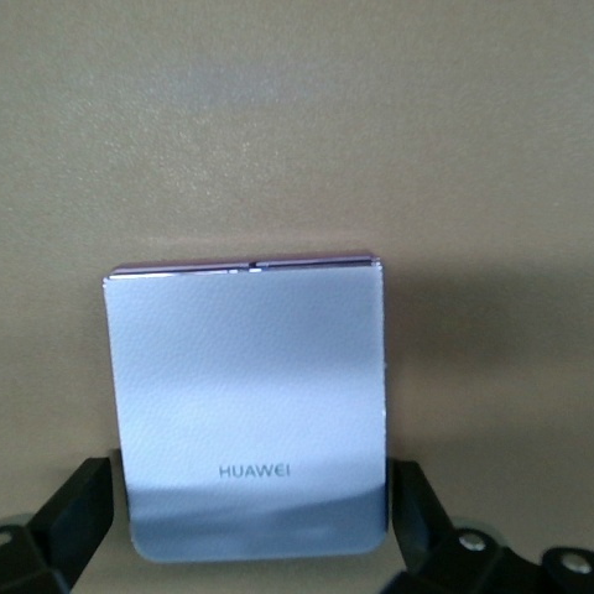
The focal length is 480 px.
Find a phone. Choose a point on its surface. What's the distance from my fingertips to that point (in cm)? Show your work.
Where the fingertips would meet: pixel (257, 473), depth ≈ 16.4 cm
Phone: pixel (250, 410), depth ≈ 13.0 cm
Ahead = object depth − fingertip depth = 13.0 − 16.4 = -3.4 cm
Right of the fingertips ≈ 0.0 cm
Down from the fingertips ≈ -3.0 cm
Straight-line distance = √(ahead² + right² + down²) = √((-3.4)² + 0.0² + (-3.0)²) = 4.5 cm
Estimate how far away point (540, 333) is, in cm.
14.2
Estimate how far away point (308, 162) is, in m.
0.137
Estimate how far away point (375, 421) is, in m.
0.130
